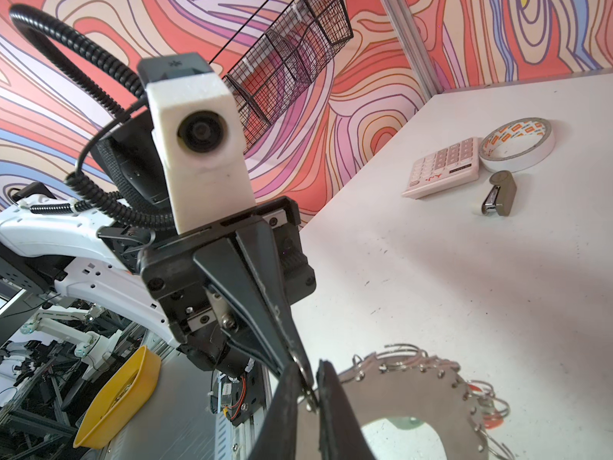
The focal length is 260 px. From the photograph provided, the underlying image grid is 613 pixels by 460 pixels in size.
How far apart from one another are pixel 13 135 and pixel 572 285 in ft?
3.153

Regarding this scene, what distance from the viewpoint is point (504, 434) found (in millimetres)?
226

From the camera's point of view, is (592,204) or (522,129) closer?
(592,204)

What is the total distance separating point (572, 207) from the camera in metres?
0.306

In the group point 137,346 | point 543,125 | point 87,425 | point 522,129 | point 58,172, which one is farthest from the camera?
point 137,346

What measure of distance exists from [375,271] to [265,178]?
412 mm

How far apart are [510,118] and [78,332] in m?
1.569

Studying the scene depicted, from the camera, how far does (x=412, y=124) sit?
0.691 metres

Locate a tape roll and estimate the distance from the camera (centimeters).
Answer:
[517, 143], 39.6 centimeters

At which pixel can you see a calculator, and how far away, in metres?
[445,167], 0.459 metres

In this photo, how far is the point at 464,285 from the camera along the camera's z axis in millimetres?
332

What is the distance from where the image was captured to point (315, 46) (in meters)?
0.609

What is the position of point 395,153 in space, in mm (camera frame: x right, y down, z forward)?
(225, -181, 655)

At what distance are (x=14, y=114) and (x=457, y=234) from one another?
875 mm

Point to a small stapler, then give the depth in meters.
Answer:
(499, 193), 0.353 meters

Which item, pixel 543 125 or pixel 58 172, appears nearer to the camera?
pixel 543 125

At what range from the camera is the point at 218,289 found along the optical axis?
0.413 feet

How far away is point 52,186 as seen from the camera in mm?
586

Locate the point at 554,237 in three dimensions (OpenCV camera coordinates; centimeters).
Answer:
(28.6, 0.8, 29.8)

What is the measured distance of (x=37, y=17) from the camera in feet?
0.389
